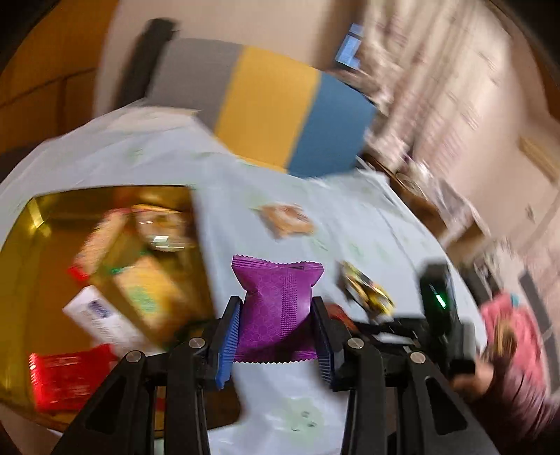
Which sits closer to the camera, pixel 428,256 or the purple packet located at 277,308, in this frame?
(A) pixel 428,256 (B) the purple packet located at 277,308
(B)
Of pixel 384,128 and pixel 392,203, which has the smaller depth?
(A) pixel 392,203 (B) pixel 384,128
(A)
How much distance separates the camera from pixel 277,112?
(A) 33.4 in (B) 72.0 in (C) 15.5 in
(A)
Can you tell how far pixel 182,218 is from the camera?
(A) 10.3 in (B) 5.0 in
(A)
